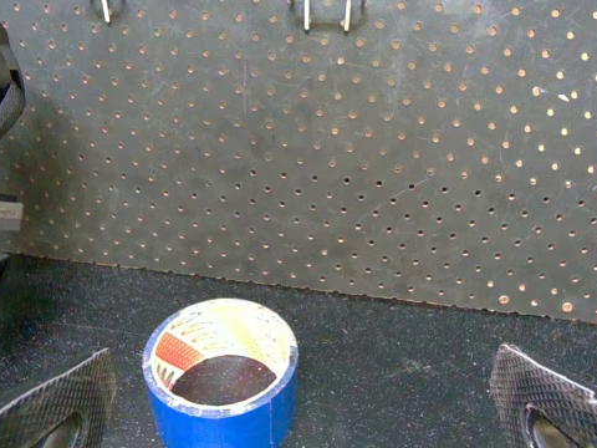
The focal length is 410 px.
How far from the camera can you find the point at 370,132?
0.316m

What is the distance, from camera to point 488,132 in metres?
0.301

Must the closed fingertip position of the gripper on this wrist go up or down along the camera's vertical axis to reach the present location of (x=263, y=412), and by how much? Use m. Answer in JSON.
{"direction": "down", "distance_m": 0.068}

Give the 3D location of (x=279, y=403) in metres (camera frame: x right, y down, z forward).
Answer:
(-0.010, 0.100, 0.225)

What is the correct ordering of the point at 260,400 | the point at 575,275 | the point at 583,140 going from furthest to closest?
the point at 575,275 → the point at 583,140 → the point at 260,400

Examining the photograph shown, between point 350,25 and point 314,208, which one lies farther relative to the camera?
point 314,208

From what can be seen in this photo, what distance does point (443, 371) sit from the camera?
294mm

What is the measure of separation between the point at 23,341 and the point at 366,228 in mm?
285

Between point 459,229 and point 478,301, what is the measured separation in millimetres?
70

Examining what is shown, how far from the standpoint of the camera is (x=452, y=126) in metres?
0.303

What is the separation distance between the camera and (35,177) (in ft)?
1.263

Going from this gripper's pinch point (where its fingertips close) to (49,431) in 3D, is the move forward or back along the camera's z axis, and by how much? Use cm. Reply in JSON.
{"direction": "back", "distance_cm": 2.6}

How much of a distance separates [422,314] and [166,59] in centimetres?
29.9

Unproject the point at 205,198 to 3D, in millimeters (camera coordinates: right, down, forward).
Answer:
(-81, -22, 362)

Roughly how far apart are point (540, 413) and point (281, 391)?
165mm

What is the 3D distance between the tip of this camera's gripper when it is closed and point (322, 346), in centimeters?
22.5

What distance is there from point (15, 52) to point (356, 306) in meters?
0.358

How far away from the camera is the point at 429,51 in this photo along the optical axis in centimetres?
28.9

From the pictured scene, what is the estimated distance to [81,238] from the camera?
40.1 centimetres

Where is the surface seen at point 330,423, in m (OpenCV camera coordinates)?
(0.020, 0.127, 0.256)

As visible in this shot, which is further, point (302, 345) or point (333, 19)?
point (302, 345)

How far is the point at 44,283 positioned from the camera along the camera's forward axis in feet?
1.249

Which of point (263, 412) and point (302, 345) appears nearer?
point (263, 412)

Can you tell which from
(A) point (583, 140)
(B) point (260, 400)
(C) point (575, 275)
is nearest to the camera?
(B) point (260, 400)

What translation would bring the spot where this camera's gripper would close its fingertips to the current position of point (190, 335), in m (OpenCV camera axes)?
(-0.073, 0.043, 0.172)

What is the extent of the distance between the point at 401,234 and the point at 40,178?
13.20 inches

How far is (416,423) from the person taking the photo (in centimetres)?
25.6
